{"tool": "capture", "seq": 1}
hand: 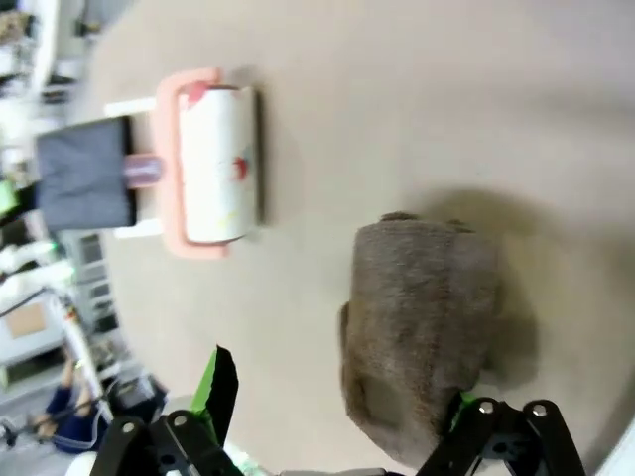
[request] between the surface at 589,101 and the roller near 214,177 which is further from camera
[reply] The roller near 214,177
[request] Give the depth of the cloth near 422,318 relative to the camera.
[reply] Approximately 12.6 cm
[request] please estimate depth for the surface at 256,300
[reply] Approximately 31.7 cm
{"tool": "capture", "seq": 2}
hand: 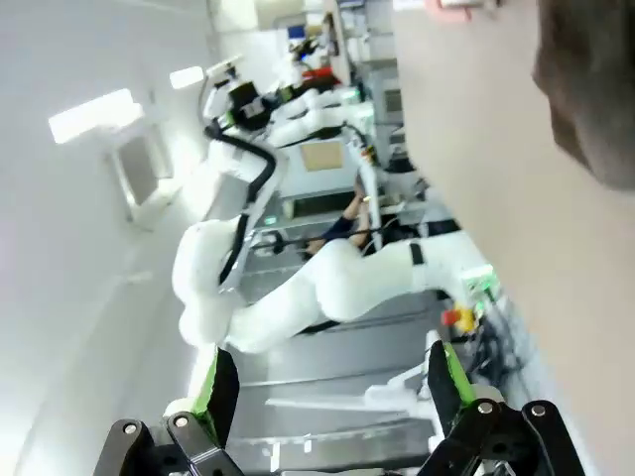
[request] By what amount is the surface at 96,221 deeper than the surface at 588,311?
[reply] Approximately 194.1 cm
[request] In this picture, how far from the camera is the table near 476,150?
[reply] Approximately 42.5 cm
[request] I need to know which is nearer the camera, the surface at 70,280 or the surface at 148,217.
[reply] The surface at 70,280
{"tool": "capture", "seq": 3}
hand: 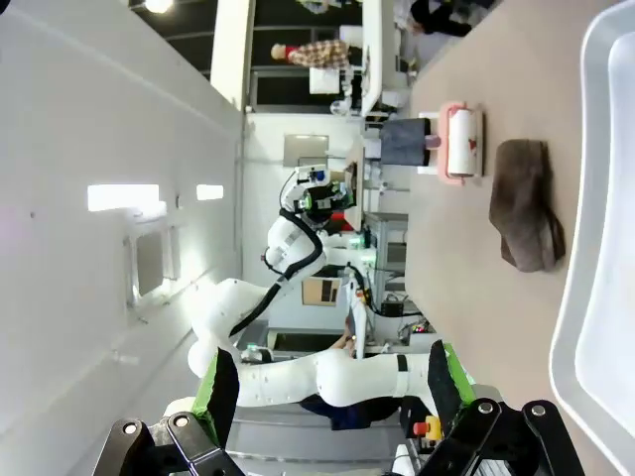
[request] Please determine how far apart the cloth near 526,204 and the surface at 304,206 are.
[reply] Approximately 59.3 cm
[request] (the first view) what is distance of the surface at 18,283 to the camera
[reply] Approximately 142.1 cm
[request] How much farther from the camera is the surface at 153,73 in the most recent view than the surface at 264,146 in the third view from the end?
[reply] 258.1 cm
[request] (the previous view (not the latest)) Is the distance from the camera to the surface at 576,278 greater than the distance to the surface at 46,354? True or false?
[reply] False
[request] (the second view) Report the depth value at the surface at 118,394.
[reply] Approximately 204.7 cm
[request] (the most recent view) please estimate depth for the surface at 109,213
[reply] Approximately 239.5 cm
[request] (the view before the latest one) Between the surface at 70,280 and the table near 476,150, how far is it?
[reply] Approximately 224.3 cm
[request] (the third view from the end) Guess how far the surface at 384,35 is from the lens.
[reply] Approximately 17.9 cm
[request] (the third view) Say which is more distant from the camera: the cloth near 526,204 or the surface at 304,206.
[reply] The surface at 304,206
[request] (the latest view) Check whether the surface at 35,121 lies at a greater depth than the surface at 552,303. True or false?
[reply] True
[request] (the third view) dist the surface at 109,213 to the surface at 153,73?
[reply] Approximately 143.8 cm
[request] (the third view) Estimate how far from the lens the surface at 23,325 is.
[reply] Approximately 145.2 cm
